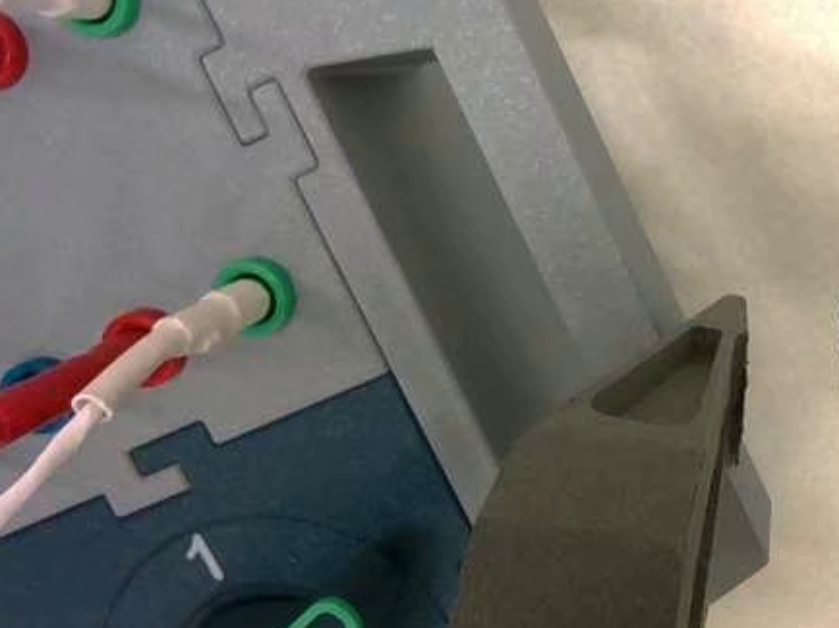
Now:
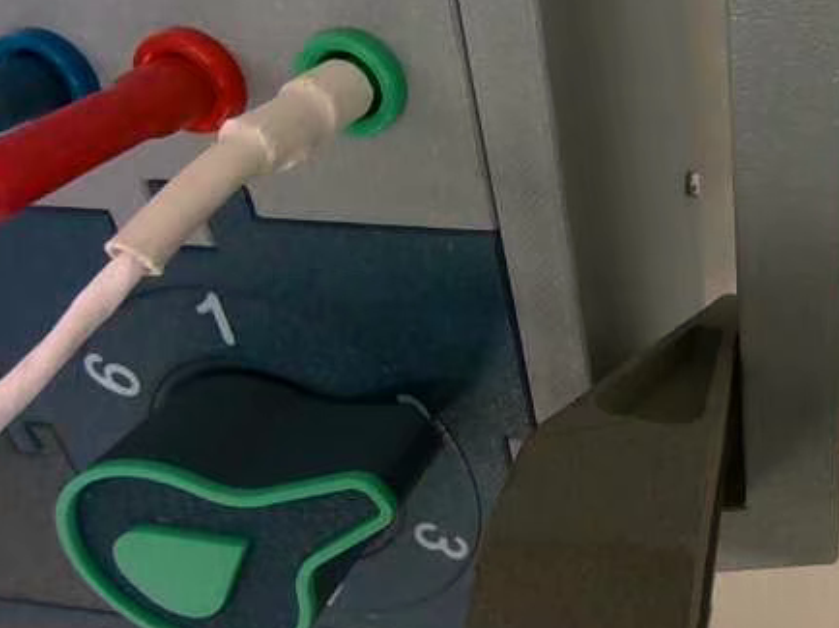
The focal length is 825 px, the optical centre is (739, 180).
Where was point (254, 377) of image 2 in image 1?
moved
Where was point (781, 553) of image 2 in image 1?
moved
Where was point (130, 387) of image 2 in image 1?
out of view
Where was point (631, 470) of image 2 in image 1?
on the gripper
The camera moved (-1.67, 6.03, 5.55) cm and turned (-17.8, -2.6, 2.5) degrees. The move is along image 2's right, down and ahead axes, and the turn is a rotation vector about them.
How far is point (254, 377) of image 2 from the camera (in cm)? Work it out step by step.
In image 1: it moved, so can't triangulate
Depth ≈ 12.9 cm
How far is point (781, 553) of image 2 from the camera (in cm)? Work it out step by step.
In image 1: it moved, so can't triangulate
Depth ≈ 11.8 cm
